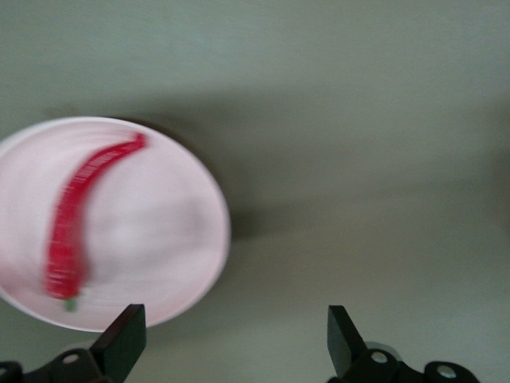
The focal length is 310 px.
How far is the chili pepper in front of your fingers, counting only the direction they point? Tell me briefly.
0.086m.
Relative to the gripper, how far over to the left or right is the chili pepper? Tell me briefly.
Probably 0.146m left.
